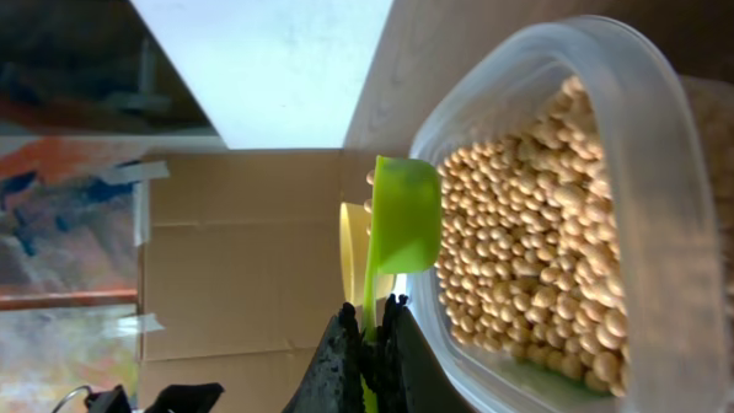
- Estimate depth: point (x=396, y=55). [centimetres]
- 53.4 centimetres
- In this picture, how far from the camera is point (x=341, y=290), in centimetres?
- 121.2 centimetres
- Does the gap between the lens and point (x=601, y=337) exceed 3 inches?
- yes
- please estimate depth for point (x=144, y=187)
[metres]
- 1.167 metres
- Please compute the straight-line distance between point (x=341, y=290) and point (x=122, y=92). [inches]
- 34.2 inches
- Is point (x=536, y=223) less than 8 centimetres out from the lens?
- no
